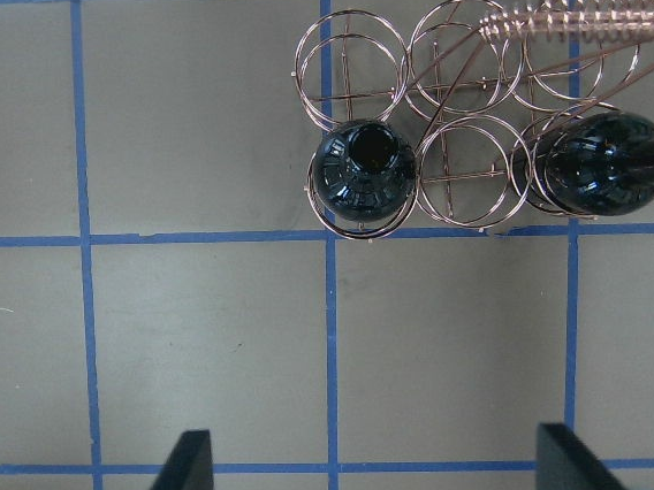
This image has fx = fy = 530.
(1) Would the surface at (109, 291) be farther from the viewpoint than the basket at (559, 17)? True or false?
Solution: True
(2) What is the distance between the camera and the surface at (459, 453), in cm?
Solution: 54.2 centimeters
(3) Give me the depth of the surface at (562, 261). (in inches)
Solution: 20.5 inches
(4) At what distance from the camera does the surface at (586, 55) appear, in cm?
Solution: 49.6 centimeters
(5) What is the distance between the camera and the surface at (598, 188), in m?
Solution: 0.350 meters
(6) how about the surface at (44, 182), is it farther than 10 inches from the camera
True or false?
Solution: True
